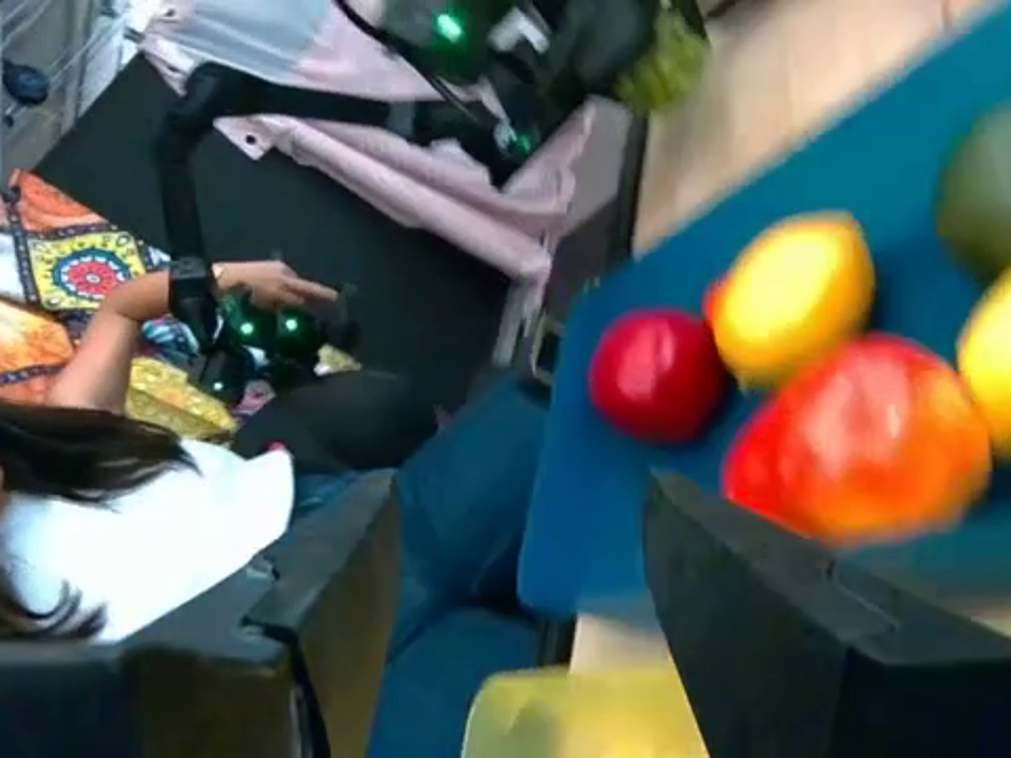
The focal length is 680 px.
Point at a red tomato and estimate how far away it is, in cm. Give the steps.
Position in the image: (656, 375)
Edges: (599, 343), (718, 403)
Apparent size = sqrt((718 - 599)^2 + (403 - 343)^2) = 133 px
Actual size: about 6.1 cm
Depth = focal length * actual size / apparent size = 680 * 6.1 / 133 = 31.2 cm
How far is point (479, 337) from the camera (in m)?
2.20
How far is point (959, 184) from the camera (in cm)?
22.1
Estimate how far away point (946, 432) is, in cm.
18.8
